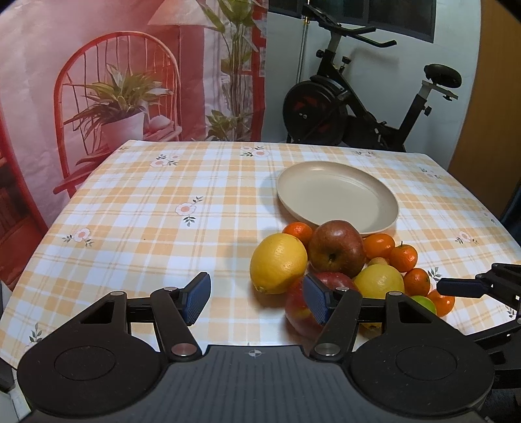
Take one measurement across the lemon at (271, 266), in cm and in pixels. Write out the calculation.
Physical size ≈ 6.3 cm
Edge pixels: (252, 284), (301, 242)
Apparent size = sqrt((301 - 252)^2 + (284 - 242)^2) = 65 px
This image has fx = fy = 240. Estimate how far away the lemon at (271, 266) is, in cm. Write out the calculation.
Distance from the camera = focal length * physical size / apparent size = 240 * 6.3 / 65 = 23.3 cm
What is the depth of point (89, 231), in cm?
30.2
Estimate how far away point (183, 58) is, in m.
0.62
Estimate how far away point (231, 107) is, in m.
0.92
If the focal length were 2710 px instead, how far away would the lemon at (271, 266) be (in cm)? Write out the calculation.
Distance from the camera = focal length * physical size / apparent size = 2710 * 6.3 / 65 = 262.7 cm
